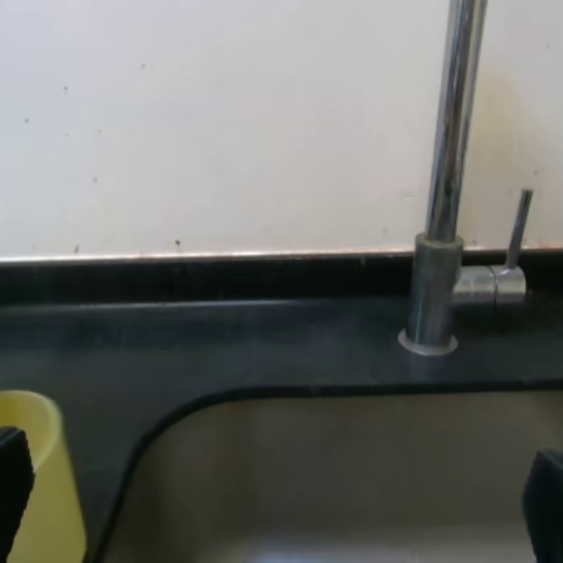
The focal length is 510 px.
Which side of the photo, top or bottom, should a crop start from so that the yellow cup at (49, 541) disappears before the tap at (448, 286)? bottom
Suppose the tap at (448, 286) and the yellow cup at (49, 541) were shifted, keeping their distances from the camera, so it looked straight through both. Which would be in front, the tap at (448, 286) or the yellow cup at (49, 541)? the yellow cup
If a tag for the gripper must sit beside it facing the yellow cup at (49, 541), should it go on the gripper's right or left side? left
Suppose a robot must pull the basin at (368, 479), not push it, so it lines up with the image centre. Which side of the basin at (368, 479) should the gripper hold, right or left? left
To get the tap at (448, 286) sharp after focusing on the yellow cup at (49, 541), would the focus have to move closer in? no
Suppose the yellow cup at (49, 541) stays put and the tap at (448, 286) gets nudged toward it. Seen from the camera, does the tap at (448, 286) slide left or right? left
